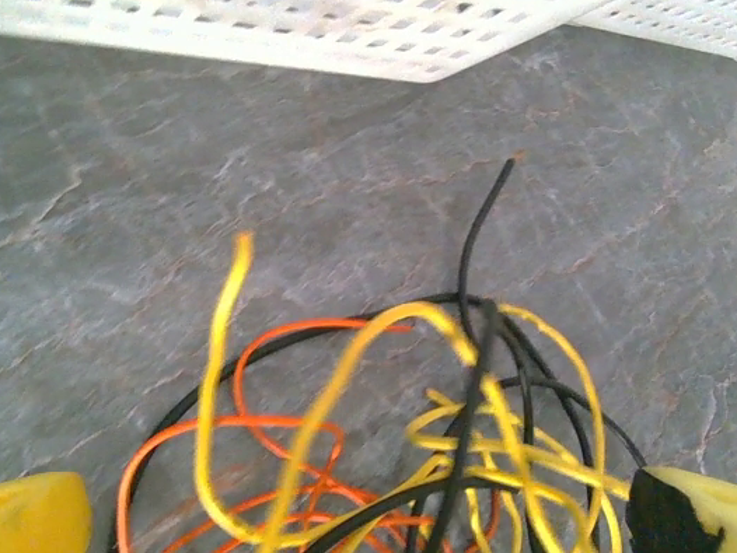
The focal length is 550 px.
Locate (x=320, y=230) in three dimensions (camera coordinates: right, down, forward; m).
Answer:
(-0.016, -0.015, 0.185)

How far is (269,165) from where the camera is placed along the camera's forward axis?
183 mm

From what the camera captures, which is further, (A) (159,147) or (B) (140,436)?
(A) (159,147)

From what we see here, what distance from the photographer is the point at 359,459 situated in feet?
0.553

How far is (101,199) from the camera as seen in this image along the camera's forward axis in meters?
0.154

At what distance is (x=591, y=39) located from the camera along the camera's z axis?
11.38 inches

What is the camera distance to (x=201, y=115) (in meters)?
0.176

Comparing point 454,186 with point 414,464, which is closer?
point 414,464

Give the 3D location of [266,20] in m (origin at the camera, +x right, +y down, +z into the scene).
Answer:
(-0.028, -0.069, 0.150)

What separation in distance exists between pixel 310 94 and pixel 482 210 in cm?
7.9

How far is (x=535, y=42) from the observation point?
26.7cm

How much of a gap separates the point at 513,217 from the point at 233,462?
0.476 ft

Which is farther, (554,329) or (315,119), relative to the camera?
(554,329)

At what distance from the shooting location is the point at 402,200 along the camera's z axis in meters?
0.204

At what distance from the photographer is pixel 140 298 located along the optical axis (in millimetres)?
152

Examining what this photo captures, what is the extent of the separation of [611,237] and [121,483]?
220 millimetres

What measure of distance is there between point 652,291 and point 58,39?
25.4cm
